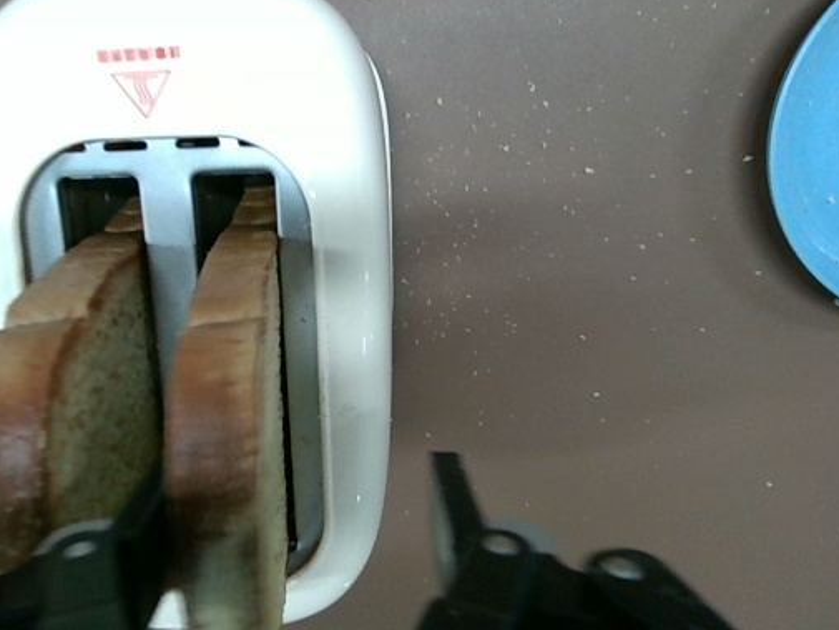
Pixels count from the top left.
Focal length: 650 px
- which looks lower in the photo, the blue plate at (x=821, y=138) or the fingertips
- The fingertips.
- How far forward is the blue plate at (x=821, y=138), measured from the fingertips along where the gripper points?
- About 173 millimeters.
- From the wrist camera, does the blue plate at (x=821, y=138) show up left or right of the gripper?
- right
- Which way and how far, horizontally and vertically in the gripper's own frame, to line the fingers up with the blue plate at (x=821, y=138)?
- 252 millimeters to the right and 98 millimeters up.
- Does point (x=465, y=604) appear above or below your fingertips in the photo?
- Below.
